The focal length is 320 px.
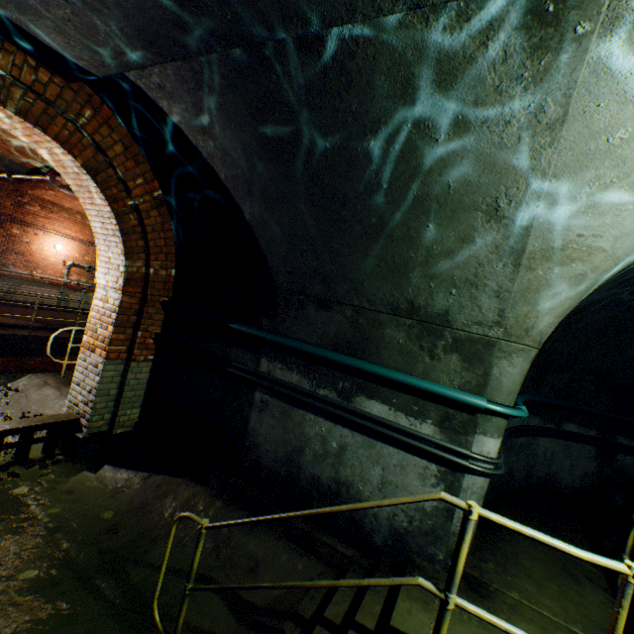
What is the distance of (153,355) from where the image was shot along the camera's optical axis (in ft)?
16.3

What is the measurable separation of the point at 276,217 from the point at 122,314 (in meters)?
2.74

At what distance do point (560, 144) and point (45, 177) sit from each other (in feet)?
29.1

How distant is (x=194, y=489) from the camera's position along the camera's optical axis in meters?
4.10

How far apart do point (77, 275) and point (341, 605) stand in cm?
1463

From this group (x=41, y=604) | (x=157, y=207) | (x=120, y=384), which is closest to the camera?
(x=41, y=604)

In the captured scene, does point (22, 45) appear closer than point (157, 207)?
Yes

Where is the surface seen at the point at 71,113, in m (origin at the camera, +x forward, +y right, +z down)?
(3.42, -2.64, -2.19)

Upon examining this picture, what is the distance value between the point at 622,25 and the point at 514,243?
4.36 ft

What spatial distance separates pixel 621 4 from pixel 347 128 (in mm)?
1646

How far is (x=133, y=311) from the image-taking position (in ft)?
15.4

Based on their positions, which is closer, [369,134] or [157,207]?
[369,134]

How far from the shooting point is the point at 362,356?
3.52 metres

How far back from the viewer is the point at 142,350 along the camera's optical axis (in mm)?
4781

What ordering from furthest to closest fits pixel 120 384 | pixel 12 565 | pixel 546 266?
pixel 120 384 → pixel 12 565 → pixel 546 266

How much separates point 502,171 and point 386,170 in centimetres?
89

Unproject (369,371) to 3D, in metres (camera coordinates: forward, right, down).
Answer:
(3.34, 0.56, 0.58)

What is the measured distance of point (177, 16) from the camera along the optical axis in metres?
2.13

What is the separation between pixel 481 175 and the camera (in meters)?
2.42

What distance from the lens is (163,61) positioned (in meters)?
2.62

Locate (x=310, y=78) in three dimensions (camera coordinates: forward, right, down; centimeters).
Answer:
(241, -5, -181)

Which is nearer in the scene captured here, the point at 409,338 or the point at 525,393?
the point at 409,338

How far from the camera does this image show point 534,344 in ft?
9.31
